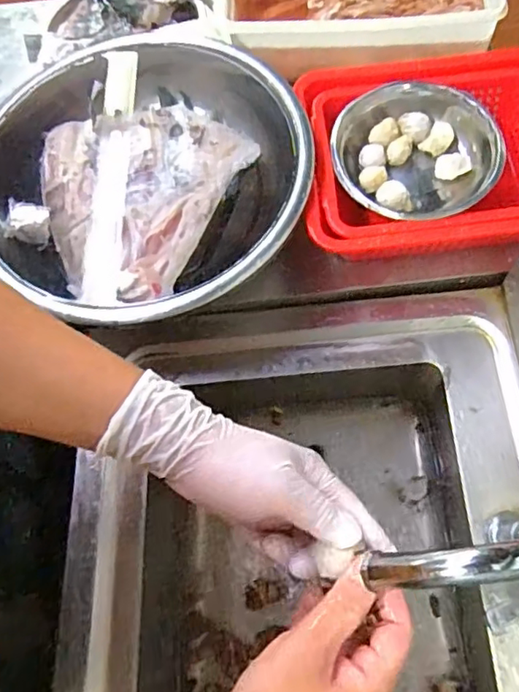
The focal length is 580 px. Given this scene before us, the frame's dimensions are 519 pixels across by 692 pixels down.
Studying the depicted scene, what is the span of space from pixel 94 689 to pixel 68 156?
502 millimetres

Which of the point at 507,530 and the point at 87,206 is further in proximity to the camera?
the point at 87,206

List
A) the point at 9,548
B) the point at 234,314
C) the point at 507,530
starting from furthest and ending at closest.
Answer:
the point at 234,314 > the point at 9,548 > the point at 507,530

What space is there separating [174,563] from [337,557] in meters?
0.387

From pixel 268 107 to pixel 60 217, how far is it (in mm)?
277

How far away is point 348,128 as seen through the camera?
0.606 meters

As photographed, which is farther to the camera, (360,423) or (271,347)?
(360,423)

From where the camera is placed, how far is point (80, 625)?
1.965 ft

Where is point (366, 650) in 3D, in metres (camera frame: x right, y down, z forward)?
(0.068, 0.181, 0.382)

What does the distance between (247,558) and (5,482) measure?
11.31 inches

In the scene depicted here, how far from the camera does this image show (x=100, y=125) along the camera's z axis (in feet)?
2.106

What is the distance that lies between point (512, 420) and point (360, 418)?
22.9 centimetres

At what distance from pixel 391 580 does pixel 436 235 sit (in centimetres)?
32.2

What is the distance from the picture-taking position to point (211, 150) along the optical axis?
0.613m

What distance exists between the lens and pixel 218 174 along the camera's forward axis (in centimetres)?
59.5

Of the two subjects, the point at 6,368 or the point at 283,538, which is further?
the point at 283,538

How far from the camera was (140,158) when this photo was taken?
0.647m

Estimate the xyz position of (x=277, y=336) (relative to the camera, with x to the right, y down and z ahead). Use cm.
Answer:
(2.2, -1.3, 65.3)

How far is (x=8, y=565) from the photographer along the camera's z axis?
1.947ft

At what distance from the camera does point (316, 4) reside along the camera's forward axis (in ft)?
2.233

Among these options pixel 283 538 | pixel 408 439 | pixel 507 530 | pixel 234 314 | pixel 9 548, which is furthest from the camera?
pixel 408 439

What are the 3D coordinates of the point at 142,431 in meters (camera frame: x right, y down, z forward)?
(-0.072, 0.050, 0.397)

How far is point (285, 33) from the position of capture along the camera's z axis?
2.093 feet
